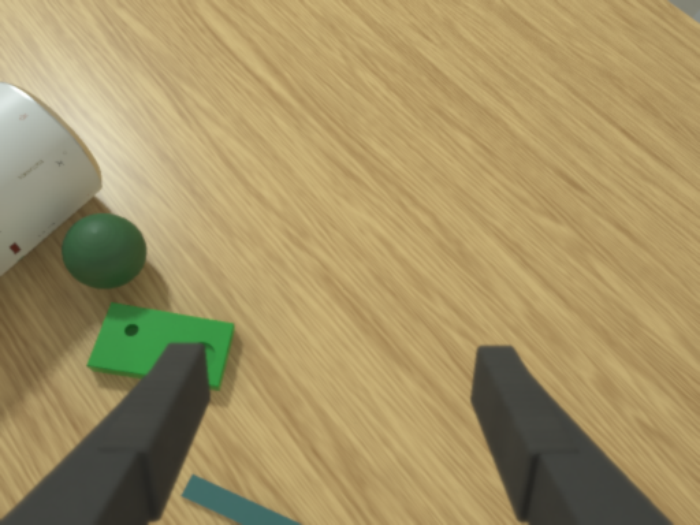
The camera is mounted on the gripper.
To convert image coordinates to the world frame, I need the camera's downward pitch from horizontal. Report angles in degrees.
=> 61
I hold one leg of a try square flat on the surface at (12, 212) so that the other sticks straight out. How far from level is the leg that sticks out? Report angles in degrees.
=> 23
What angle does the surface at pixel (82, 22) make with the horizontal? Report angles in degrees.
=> 0
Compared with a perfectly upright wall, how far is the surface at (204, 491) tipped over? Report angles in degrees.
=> 90
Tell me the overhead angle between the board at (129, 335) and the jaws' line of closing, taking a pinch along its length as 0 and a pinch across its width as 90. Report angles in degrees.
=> 7
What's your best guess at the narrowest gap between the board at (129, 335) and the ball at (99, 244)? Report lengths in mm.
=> 7
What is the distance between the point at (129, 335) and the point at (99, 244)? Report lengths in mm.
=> 52
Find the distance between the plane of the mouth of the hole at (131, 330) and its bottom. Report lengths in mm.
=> 5
